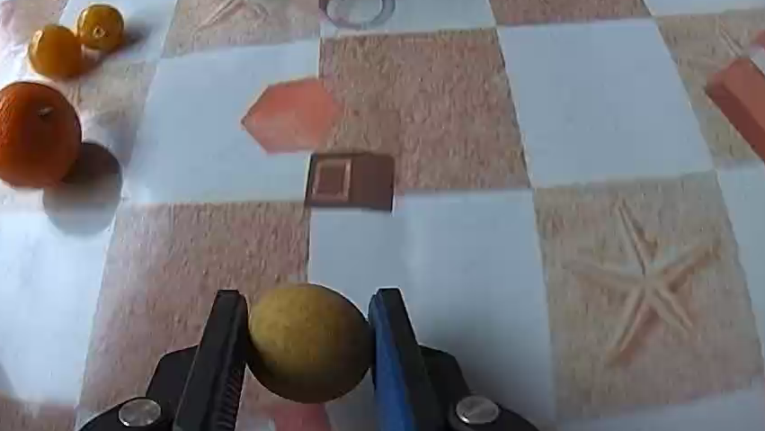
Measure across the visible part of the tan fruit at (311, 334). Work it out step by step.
Real size ≈ 2.5 cm
Edge pixels: (311, 283), (311, 404)
Size in pixels = 404 − 283 = 121 px
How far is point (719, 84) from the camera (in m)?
0.15
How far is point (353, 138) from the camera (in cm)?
16.8
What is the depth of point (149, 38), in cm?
21.4
